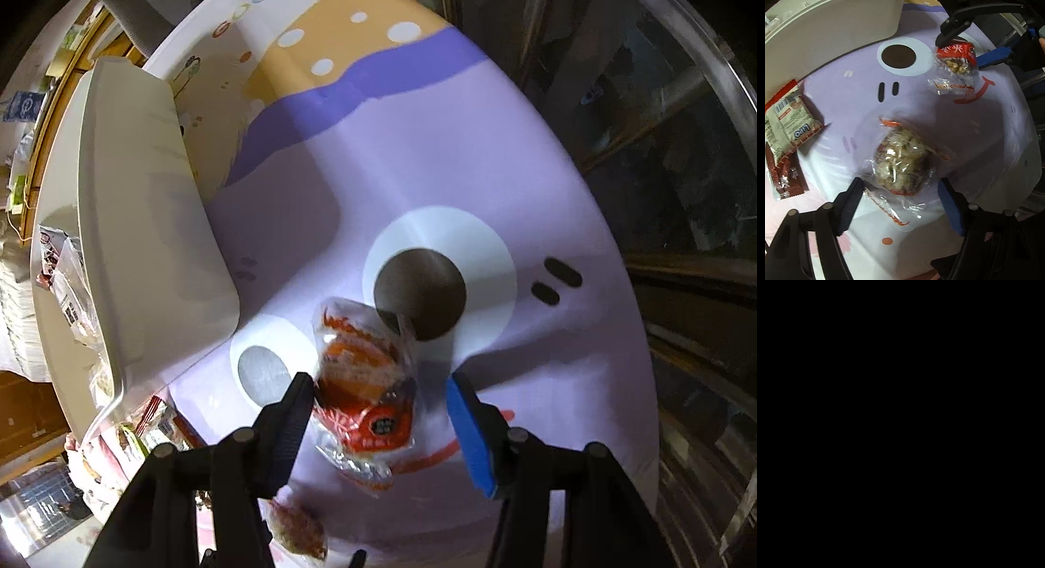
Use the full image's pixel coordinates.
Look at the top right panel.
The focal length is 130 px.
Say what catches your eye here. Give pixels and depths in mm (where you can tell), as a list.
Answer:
- clear-wrapped rice-crisp snack (902, 165)
- cream-and-red packet (788, 120): 91 mm
- white tray (814, 43)
- purple cartoon tablecloth (857, 86): 117 mm
- brown packet (786, 179)

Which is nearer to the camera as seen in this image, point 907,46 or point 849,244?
point 849,244

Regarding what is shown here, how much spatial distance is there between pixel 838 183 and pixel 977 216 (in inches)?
4.59

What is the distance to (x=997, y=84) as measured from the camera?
139 mm

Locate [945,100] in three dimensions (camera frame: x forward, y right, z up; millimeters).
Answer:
(126, 41, 41)

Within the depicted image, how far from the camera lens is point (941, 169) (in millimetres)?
120

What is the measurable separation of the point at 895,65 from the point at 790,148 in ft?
0.449

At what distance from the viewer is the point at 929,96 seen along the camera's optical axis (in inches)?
4.88

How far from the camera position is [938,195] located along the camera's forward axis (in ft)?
0.386

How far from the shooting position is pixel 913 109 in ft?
0.397

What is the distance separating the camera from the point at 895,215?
0.112 metres

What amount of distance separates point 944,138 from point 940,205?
67mm

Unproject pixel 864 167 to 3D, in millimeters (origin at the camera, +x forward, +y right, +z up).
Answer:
(112, -36, -25)

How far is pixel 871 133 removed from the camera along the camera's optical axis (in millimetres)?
115

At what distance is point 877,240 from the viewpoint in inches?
4.22

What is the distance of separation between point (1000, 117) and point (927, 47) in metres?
0.123
